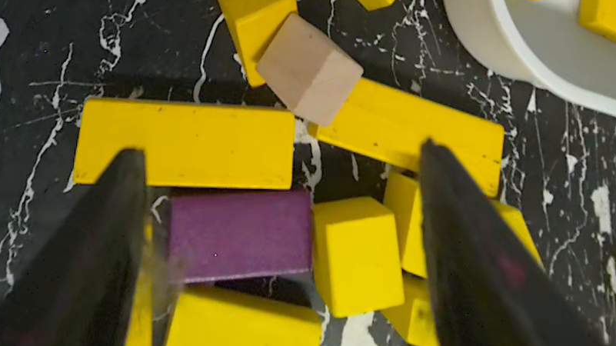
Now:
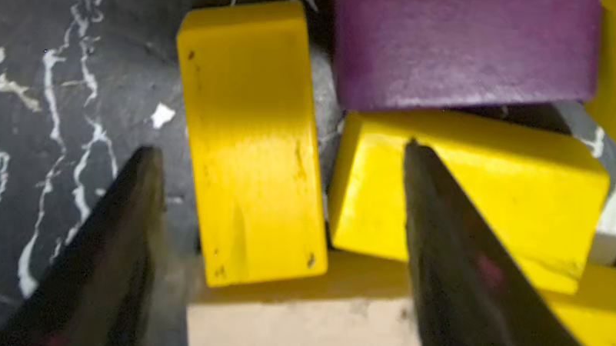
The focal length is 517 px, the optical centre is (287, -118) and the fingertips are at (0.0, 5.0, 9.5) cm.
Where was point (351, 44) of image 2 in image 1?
[177, 241]
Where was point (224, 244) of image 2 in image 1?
out of view
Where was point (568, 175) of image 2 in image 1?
[298, 325]
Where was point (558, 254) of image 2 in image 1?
out of view
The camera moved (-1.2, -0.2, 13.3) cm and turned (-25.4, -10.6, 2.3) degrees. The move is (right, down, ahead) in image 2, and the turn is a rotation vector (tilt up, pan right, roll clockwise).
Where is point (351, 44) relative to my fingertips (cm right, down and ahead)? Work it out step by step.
Same point in image 1: (177, 241)
Lens distortion: small, but non-square pixels can throw off triangulation
Estimated depth: about 11.4 cm
Right of the camera: about 1.4 cm
Down from the camera: about 3.4 cm
Offset = (right, down, depth) - fingertips = (1.4, 3.4, 11.4) - (0.0, 5.0, 9.5) = (1.4, -1.6, 1.9) cm
Would closing now pinch that exact spot? no
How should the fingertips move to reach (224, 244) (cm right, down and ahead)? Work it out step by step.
Same point in image 1: out of view, so can't triangulate
Estimated depth: about 11.9 cm
Right of the camera: about -1.4 cm
Down from the camera: about 7.8 cm
Offset = (right, down, depth) - fingertips = (-1.4, 7.8, 11.9) - (0.0, 5.0, 9.5) = (-1.4, 2.8, 2.4) cm
Would closing now pinch that exact spot? no
